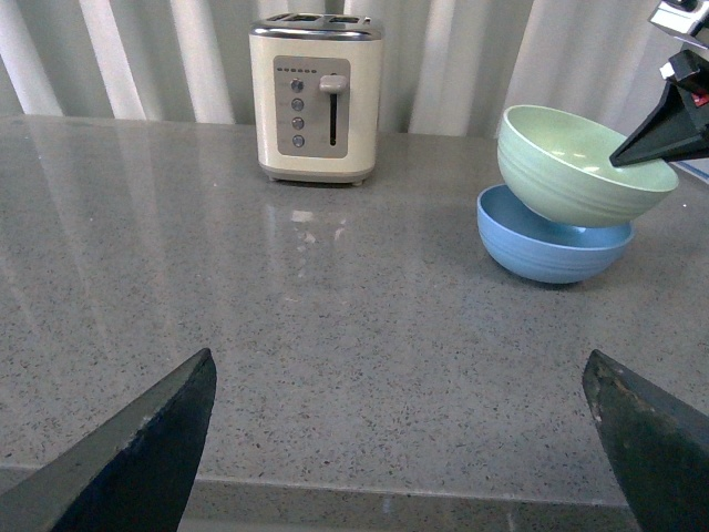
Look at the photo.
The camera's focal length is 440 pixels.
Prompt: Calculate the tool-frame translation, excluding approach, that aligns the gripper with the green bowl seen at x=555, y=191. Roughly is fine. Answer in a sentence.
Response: Move 14 cm to the right and 4 cm down.

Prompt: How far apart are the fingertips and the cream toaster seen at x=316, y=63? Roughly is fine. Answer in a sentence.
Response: Distance is 44 cm.

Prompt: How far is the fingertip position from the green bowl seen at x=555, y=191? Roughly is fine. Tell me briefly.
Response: 28 cm in a straight line.

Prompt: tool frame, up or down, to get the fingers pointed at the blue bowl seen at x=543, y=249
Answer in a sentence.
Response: In the gripper's own frame, the vertical direction toward the blue bowl seen at x=543, y=249 is down.

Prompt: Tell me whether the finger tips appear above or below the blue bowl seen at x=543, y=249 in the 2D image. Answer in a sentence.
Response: In the 2D image, the finger tips are below the blue bowl seen at x=543, y=249.

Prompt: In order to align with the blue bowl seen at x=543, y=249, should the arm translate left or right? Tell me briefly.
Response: The blue bowl seen at x=543, y=249? right.

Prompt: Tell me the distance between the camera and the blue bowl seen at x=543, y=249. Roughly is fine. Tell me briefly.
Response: Close to 35 cm.

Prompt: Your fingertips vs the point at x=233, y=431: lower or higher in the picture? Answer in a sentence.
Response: In the picture, the fingertips appear higher than the point at x=233, y=431.

